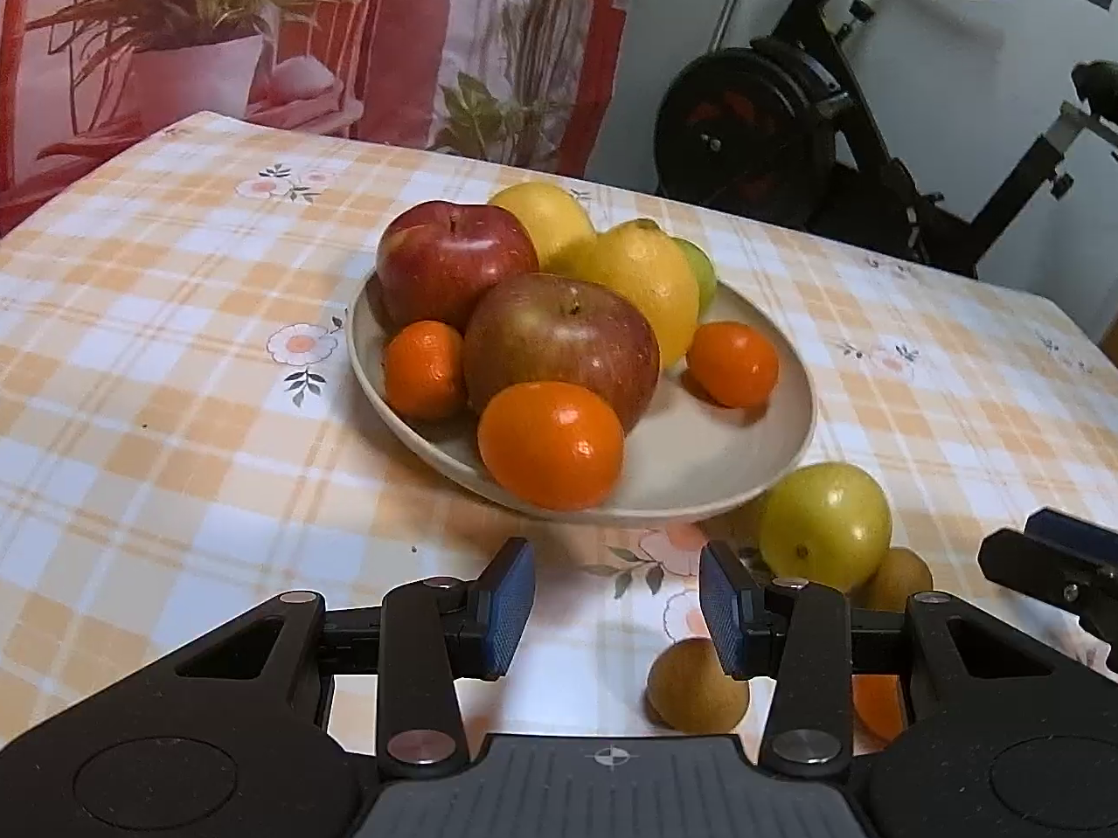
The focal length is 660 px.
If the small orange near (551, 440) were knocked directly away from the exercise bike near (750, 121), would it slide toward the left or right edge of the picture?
left
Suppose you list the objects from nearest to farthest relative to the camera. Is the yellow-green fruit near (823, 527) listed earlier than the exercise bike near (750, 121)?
yes
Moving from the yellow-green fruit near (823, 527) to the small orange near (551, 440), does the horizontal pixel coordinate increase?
no
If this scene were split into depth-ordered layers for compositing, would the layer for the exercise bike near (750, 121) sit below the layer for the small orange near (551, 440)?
yes
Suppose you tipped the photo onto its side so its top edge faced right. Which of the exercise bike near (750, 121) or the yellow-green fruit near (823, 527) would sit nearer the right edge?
the exercise bike
